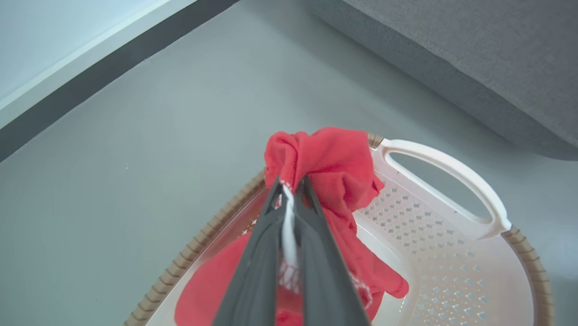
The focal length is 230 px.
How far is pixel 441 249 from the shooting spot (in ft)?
0.728

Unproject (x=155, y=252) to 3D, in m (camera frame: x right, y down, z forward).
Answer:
(-0.168, 0.113, 0.271)

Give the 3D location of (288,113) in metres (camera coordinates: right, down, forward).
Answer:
(0.000, -0.080, 0.360)

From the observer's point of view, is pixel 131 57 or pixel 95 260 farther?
pixel 131 57

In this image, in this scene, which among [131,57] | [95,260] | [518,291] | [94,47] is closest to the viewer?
[518,291]

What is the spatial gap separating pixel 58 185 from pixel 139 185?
0.116 metres

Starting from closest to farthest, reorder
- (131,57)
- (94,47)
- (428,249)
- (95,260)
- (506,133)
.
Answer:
(428,249)
(95,260)
(506,133)
(94,47)
(131,57)

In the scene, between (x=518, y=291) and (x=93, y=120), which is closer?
(x=518, y=291)

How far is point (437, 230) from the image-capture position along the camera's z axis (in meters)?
0.215

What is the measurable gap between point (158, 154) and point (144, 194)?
6.1cm

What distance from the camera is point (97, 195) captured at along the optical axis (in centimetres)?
29.3

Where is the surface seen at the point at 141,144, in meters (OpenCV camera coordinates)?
(-0.217, -0.028, 0.326)

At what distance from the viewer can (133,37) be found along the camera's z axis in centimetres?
35.9

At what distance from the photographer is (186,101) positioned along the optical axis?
14.08 inches

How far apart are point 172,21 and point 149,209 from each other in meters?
0.323

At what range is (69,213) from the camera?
28.1 cm

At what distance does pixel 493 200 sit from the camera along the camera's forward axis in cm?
15.9

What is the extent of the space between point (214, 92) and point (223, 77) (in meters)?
0.033

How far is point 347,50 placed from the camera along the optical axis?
0.414m

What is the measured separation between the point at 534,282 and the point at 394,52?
308 mm

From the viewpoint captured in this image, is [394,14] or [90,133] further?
[90,133]

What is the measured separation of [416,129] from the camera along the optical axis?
1.174 ft

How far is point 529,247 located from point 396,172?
110mm
